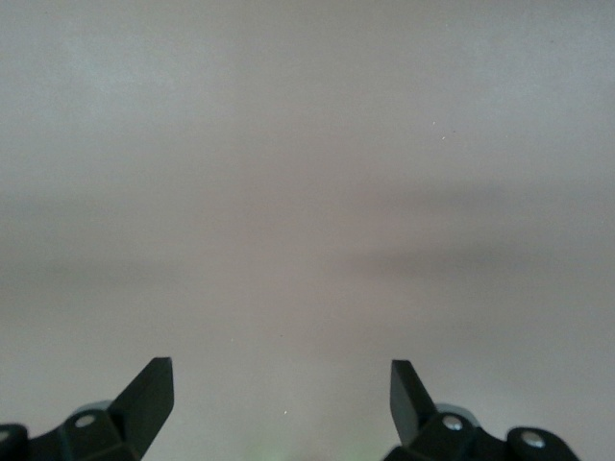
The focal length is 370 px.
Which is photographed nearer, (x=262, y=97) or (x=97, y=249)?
(x=262, y=97)

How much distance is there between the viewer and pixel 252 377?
58.4 centimetres

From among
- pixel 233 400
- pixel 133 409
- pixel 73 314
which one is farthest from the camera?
pixel 233 400

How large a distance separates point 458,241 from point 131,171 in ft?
1.498

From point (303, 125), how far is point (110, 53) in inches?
9.80

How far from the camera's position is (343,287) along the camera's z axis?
54.1cm

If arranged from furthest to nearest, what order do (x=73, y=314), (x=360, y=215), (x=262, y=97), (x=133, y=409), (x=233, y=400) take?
(x=233, y=400) > (x=73, y=314) > (x=360, y=215) > (x=262, y=97) > (x=133, y=409)

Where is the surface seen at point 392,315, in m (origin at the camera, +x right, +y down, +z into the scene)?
(0.123, 0.125, 0.555)

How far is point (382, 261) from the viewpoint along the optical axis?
0.530m

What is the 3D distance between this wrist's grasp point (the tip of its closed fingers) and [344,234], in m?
0.363

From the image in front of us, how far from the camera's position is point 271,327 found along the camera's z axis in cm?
55.8

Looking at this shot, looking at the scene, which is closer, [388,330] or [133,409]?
[133,409]

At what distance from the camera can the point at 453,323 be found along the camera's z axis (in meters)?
0.560

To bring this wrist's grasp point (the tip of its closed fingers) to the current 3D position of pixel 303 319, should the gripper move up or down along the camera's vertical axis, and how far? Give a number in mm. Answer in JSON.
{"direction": "down", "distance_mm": 71}

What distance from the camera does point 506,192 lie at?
1.652 ft

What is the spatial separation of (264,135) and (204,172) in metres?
0.094

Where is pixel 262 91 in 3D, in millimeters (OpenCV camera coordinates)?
(-59, -175, 462)

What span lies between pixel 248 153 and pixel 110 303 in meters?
0.303

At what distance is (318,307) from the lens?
550 mm

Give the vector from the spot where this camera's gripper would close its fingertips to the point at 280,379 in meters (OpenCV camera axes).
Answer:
(-0.036, 0.174, 0.421)

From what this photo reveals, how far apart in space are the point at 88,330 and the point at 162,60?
0.404 metres

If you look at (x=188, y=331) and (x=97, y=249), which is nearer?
(x=97, y=249)

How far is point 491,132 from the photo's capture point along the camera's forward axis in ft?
1.574

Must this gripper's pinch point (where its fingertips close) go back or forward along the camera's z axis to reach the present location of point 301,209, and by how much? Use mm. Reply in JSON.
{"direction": "forward", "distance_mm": 343}

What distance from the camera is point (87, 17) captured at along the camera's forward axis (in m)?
0.435

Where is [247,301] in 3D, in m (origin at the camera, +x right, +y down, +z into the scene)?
(-0.091, 0.101, 0.545)

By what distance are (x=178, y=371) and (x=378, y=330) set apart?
317 mm
